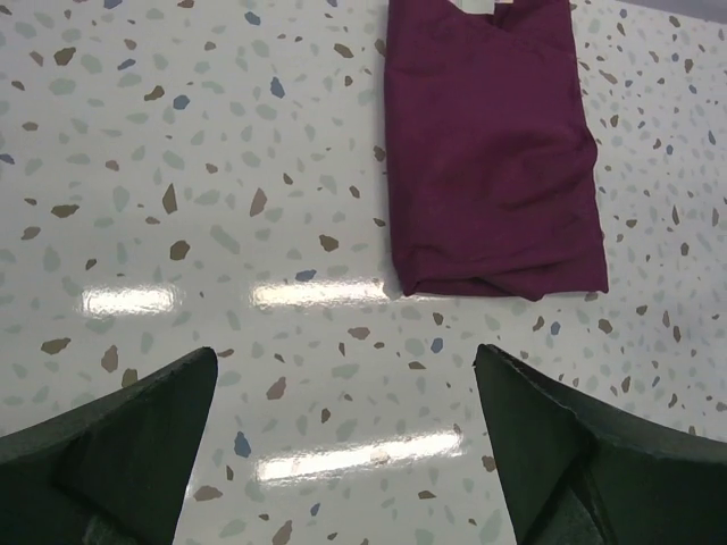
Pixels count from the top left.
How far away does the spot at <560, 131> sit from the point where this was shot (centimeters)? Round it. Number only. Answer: 45
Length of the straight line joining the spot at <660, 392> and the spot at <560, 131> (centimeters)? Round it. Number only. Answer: 33
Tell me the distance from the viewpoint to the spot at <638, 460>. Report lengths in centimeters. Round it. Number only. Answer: 6
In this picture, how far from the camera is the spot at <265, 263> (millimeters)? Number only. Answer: 395
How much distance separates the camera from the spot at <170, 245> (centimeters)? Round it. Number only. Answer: 37
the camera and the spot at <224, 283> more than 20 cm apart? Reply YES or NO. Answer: YES
